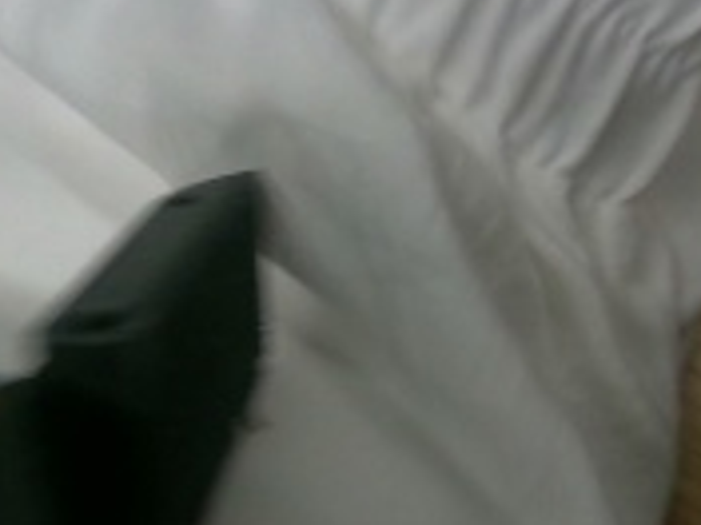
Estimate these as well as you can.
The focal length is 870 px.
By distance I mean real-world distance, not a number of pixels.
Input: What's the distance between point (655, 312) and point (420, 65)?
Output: 5.0 cm
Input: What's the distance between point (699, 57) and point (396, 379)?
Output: 6.1 cm
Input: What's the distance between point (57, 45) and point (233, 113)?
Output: 3.7 cm
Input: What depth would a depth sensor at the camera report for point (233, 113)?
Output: 12.9 cm
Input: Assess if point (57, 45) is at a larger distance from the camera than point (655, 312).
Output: yes
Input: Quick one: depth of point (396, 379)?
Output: 10.3 cm
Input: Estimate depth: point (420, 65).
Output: 12.5 cm
